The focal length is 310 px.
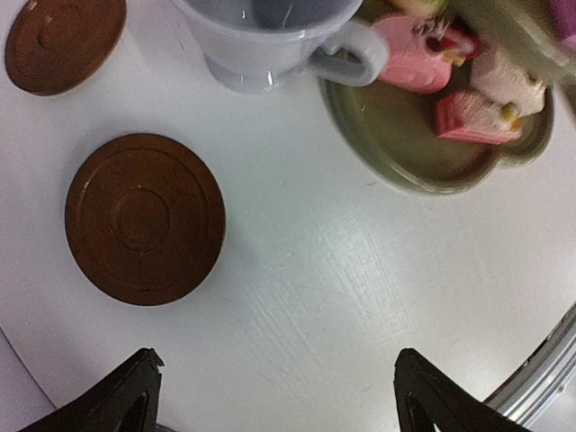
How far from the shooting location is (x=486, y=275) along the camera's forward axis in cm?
21.8

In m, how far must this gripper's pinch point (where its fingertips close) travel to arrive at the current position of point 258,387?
0.130

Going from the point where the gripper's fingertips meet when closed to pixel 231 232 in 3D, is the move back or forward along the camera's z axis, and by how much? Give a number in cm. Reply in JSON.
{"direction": "forward", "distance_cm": 9.5}

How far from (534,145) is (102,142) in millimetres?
344

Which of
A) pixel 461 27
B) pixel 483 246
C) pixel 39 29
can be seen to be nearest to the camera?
pixel 461 27

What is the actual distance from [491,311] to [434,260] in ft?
0.313

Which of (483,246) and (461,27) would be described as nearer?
(461,27)

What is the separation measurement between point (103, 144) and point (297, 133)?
0.415 ft

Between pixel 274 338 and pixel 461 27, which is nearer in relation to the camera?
pixel 461 27

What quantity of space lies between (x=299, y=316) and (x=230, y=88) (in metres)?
0.155

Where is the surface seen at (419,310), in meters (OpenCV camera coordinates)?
(0.108, 0.077, 0.210)

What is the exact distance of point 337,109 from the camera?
188 millimetres

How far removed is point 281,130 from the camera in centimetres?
18.8

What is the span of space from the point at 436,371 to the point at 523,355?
0.983 ft

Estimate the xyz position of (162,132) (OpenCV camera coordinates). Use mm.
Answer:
(-73, -49, 178)

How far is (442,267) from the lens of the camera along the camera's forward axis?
210 mm

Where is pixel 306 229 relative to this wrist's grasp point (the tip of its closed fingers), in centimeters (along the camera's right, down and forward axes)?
(1.8, -4.1, 10.1)

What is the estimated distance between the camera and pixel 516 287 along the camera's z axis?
0.225m

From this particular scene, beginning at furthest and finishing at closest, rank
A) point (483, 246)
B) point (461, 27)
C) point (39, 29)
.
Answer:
point (483, 246) → point (39, 29) → point (461, 27)

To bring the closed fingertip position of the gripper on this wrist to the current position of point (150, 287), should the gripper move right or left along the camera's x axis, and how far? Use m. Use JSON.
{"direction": "left", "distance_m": 0.081}

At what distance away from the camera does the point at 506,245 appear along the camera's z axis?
219 mm

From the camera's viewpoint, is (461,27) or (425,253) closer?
(461,27)

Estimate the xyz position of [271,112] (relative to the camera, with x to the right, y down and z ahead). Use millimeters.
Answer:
(-5, -62, 186)

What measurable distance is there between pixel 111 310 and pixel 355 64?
210 mm

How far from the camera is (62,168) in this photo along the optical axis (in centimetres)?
17.0

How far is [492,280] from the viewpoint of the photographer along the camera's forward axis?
0.720ft

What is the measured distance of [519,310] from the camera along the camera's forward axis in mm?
229
